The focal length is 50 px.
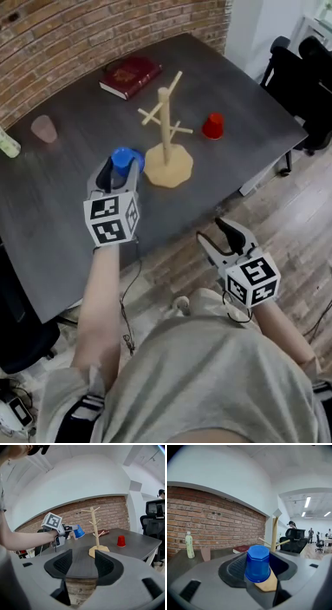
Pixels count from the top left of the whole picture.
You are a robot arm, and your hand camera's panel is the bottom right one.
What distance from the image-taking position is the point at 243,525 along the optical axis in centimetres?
81.7

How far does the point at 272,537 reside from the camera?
0.19 m

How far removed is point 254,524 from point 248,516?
229 mm

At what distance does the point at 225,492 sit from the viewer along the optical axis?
0.48 meters

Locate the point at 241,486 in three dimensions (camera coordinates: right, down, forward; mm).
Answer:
(-138, -606, 607)

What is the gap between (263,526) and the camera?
3.875ft

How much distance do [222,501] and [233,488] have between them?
0.22 metres

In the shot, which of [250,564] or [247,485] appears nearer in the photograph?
[250,564]

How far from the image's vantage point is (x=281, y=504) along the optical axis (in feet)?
3.93

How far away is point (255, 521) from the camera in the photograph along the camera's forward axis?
101.0cm

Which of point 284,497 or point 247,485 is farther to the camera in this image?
point 284,497

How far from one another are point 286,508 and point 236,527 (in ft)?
13.41

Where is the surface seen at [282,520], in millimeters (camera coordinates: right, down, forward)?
(1529, -365, 1926)

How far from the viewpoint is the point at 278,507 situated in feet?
3.32

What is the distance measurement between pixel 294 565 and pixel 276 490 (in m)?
1.81

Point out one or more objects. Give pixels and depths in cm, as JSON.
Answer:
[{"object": "wooden mug tree", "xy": [274, 534], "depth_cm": 19.1}, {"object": "blue cup", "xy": [257, 563], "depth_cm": 9.2}]

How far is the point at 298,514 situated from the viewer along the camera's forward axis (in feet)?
11.45

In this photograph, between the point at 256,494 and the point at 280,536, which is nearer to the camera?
the point at 256,494
